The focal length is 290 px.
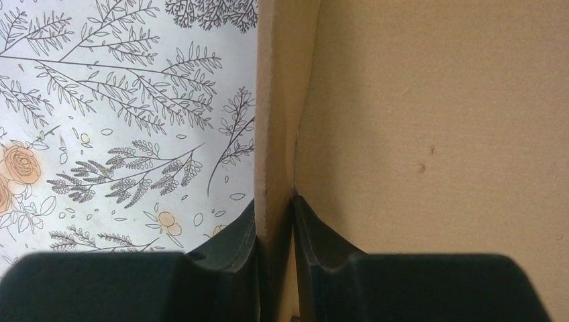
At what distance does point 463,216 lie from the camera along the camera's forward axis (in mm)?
135

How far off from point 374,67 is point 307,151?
4.8cm

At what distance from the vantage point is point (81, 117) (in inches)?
6.51

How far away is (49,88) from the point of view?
0.164m

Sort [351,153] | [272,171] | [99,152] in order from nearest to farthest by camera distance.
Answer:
[272,171], [351,153], [99,152]

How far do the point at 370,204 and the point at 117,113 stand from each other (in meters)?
0.146

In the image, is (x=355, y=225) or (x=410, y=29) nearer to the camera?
(x=410, y=29)

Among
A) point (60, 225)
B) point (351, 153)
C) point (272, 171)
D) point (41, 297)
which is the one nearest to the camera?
point (41, 297)

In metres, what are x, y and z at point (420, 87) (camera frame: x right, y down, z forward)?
(0.058, -0.033, 0.123)

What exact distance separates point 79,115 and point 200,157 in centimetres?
7.7

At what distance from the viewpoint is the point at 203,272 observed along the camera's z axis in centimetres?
4.2

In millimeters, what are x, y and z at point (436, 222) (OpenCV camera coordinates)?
(73, 28, 139)

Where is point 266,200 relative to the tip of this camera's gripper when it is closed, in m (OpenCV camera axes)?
(-0.004, -0.007, -0.052)

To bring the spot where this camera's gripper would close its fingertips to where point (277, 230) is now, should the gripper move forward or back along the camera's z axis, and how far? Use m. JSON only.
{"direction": "back", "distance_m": 0.039}

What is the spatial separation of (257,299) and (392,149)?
87 millimetres

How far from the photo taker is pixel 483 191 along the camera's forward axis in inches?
5.13

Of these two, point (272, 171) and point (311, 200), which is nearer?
point (272, 171)

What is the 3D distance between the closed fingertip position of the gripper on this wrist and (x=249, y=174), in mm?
23

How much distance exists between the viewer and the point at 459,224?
5.39 inches

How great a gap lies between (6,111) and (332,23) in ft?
0.655

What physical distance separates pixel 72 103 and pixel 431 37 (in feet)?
0.620

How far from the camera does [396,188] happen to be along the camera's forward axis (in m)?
0.138

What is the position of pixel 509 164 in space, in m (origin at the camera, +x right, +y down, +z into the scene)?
(0.098, 0.000, 0.125)

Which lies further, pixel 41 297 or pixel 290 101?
pixel 290 101

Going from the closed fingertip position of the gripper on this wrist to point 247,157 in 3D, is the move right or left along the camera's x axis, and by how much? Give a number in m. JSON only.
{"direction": "left", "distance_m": 0.018}

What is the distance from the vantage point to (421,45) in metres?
0.118

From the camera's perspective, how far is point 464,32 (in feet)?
0.374
